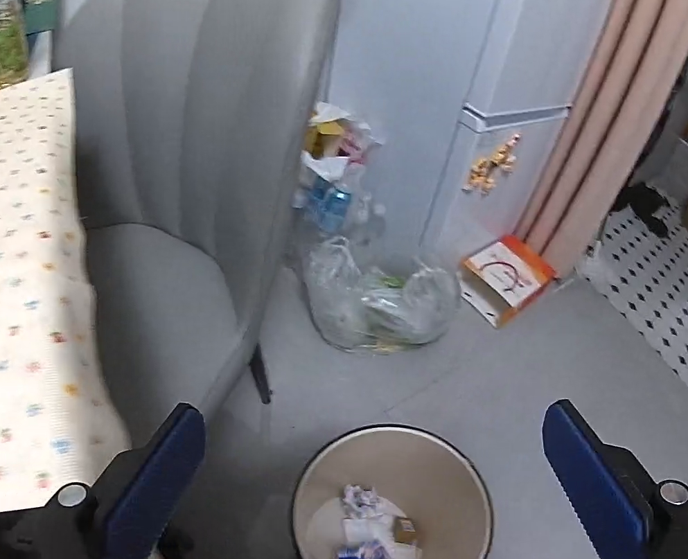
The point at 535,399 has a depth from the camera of 104.1cm.
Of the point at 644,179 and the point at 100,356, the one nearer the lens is the point at 100,356.
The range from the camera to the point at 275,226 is 47.3cm.
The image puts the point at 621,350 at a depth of 119.9cm.
